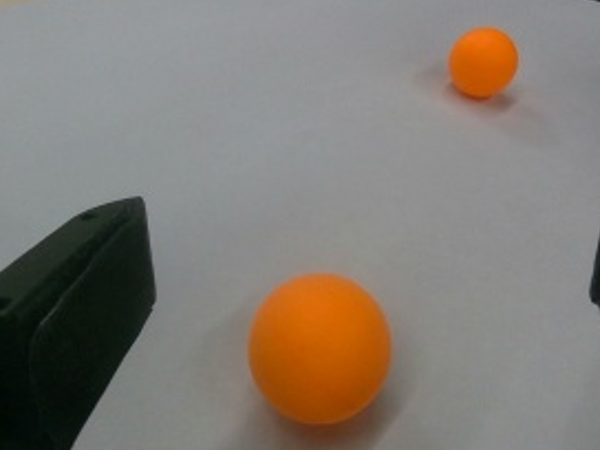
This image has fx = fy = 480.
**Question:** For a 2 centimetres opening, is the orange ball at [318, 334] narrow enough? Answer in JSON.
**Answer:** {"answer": false}

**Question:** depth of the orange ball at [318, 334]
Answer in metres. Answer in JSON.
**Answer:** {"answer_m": 0.121}

